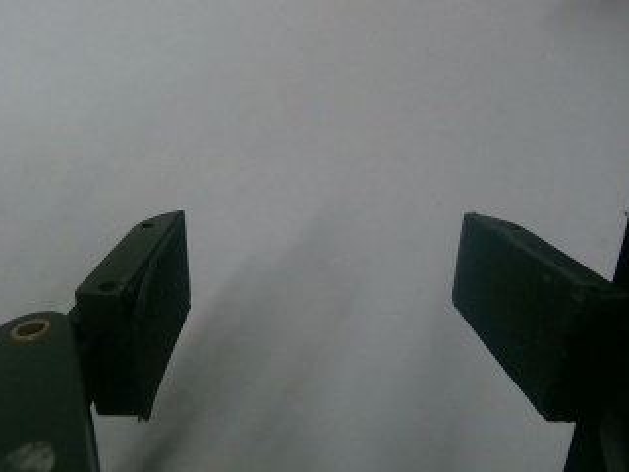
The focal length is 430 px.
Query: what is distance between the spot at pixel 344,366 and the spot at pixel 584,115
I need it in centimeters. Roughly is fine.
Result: roughly 17 cm
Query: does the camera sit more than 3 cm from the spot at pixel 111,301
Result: yes
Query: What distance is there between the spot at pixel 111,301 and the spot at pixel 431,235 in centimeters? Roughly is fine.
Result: roughly 12 cm
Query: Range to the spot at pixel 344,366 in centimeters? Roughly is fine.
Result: roughly 14 cm
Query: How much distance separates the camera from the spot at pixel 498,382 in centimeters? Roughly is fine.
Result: roughly 15 cm
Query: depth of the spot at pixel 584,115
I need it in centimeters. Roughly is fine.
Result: roughly 21 cm
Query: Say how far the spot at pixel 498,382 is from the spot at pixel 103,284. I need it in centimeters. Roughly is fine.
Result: roughly 13 cm
